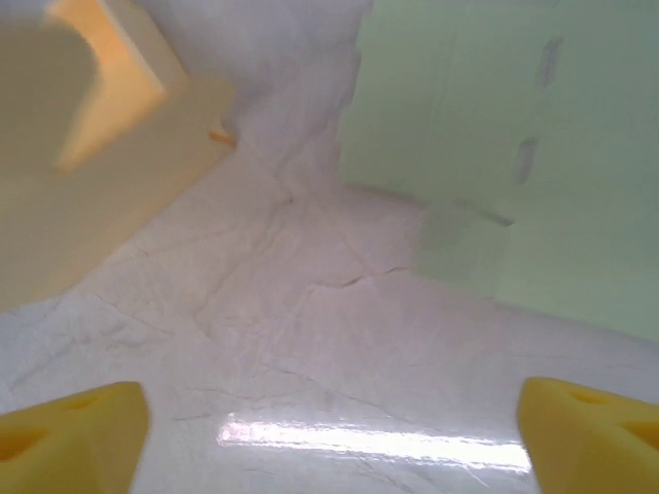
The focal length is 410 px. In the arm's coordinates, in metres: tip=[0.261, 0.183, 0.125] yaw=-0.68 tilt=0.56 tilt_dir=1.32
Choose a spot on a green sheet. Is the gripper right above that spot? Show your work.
Green sheet: pixel (552, 234)
Where the gripper would land: (388, 329)
Error right in the picture ≈ 0.074 m
Error up in the picture ≈ 0.045 m
Picture right, in the arm's axes = (cos(yaw), sin(yaw)) = (cos(-0.68), sin(-0.68)) = (0.778, -0.629)
Picture up, in the arm's axes = (-sin(yaw), cos(yaw)) = (0.629, 0.778)
Move = error right · picture right + error up · picture up = 0.074 · (0.778, -0.629) + 0.045 · (0.629, 0.778) = (0.086, -0.012) m
Goal = tip + move = (0.261, 0.183) + (0.086, -0.012) = (0.347, 0.171) m
Length of the move = √(0.086² + (-0.012)²) = 0.087 m
Lined up (within 0.02 m)? 0.087 ≥ 0.02, so no
